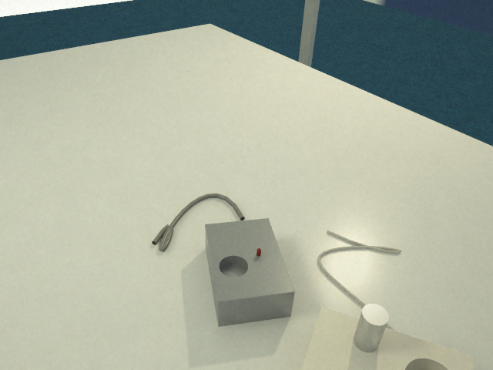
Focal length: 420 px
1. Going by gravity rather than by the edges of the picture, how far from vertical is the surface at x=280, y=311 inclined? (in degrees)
0°
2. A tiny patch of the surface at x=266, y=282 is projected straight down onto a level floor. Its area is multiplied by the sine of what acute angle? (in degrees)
90°
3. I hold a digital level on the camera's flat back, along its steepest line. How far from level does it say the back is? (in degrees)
54°
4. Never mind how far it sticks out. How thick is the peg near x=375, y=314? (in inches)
0.9 in
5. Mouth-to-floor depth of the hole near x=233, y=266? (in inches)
0.4 in
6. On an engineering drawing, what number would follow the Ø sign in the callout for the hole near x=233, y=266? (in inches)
1.2 in
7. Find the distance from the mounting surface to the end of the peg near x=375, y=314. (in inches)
1.5 in
